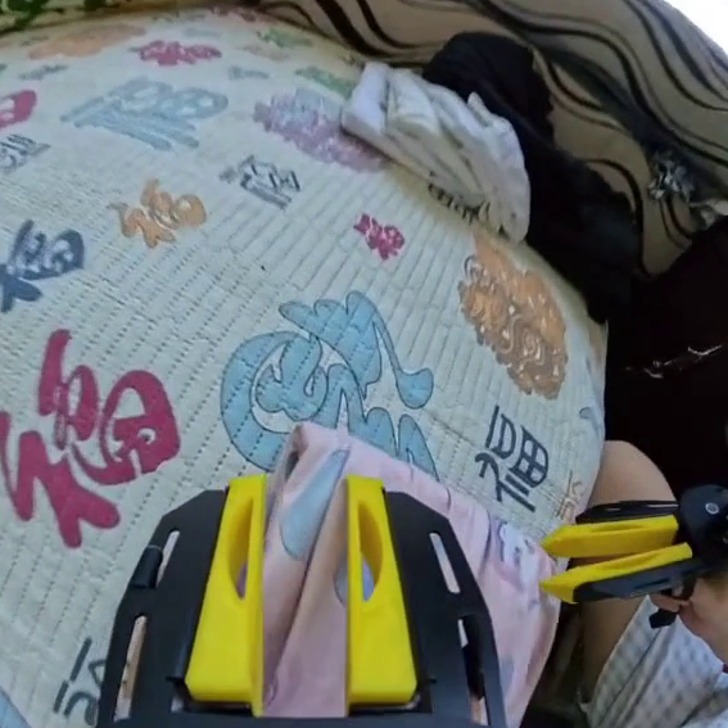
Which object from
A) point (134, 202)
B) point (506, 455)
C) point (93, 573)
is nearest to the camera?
point (93, 573)

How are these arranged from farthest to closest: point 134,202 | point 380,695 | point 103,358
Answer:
point 134,202
point 103,358
point 380,695

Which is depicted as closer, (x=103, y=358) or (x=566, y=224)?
(x=103, y=358)

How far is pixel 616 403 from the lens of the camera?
0.54 m

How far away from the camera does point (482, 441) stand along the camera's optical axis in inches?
10.36

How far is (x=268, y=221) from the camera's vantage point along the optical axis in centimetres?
25.8

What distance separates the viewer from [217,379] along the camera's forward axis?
192 millimetres

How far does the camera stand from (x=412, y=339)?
0.891 feet

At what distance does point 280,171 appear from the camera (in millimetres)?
291

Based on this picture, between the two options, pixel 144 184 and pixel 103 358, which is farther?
pixel 144 184

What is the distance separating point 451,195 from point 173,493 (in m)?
0.40

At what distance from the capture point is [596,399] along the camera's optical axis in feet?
1.24

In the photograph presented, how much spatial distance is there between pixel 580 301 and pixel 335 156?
359 millimetres

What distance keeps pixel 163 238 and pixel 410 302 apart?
0.18 metres

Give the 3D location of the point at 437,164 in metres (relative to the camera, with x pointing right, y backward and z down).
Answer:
(0.081, -0.368, -0.215)

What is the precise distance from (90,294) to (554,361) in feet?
1.31

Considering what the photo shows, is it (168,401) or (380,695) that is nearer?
(380,695)

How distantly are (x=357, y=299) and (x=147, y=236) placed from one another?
5.88 inches

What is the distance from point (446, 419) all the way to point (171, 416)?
0.594 feet

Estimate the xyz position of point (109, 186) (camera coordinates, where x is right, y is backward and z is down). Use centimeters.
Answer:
(-17.4, -21.6, -14.5)

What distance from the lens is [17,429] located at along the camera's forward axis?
0.430 ft

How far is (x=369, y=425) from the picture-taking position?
0.22 meters

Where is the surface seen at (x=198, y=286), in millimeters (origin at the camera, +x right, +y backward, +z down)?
(-99, -212, -52)
